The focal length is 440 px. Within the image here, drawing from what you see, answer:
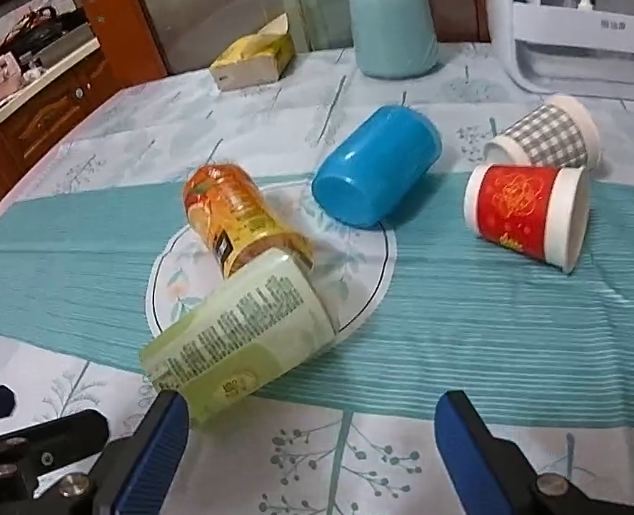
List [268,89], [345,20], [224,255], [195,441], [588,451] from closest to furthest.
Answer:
[588,451] < [195,441] < [224,255] < [268,89] < [345,20]

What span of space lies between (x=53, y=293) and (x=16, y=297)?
62 millimetres

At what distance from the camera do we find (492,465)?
0.262 feet

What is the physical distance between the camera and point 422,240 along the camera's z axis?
31.7 cm

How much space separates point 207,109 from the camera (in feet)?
1.936

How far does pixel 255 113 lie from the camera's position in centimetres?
53.8

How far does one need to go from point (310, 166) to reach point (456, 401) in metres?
0.340

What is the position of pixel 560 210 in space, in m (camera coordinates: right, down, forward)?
(0.144, -0.029, 0.230)

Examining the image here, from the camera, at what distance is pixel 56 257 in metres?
0.415

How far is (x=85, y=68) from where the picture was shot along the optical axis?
1502 mm

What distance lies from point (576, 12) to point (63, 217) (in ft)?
2.070

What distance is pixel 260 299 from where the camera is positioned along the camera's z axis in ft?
0.738

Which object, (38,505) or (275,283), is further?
(275,283)

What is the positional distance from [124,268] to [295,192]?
0.172 m

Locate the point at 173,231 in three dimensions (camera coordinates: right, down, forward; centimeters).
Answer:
(-13.4, -2.5, 39.3)

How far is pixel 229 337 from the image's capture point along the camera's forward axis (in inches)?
8.62

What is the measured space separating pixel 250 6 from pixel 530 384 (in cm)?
74.0

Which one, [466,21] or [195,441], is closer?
[195,441]

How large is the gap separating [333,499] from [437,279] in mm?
159

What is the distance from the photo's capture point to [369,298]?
0.289 metres

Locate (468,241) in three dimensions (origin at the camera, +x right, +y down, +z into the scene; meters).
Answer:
(0.110, -0.012, 0.306)

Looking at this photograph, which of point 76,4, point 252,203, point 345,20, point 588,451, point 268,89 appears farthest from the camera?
point 76,4

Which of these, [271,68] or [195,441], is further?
[271,68]
